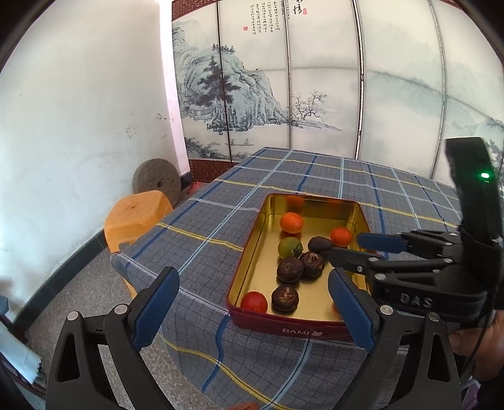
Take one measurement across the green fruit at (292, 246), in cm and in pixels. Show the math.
Physical size ≈ 3.6 cm
Edge pixels: (277, 248), (302, 246)
Size in the image = √((302 - 277)² + (248 - 246)²) = 25 px
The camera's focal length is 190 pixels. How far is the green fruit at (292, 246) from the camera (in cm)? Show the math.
Distance = focal length · physical size / size in the image = 190 · 3.6 / 25 = 27.4 cm
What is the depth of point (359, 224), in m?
0.299
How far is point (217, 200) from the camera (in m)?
0.451
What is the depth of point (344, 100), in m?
0.826
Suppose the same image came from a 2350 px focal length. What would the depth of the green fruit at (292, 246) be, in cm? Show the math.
Distance = focal length · physical size / size in the image = 2350 · 3.6 / 25 = 338.4 cm
